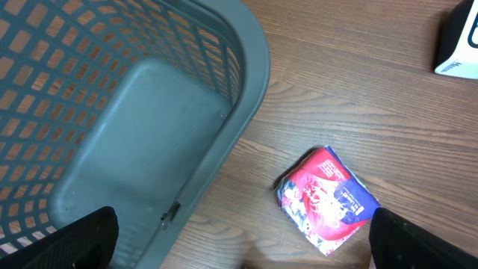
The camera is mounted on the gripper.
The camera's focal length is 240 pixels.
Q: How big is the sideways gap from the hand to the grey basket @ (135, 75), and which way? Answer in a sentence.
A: To be in line with the grey basket, the fingertips should slide 197 millimetres left.
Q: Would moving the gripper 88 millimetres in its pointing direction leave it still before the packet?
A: yes
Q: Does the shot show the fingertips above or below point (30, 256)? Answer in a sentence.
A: In the shot, the fingertips are above point (30, 256).
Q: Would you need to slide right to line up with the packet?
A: yes
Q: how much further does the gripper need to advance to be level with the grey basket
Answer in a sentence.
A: Ignoring sideways offset, the grey basket is ahead of the fingertips along the gripper's pointing direction by 389 millimetres.
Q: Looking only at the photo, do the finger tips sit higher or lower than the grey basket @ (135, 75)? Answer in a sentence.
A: The finger tips are lower in the photo.
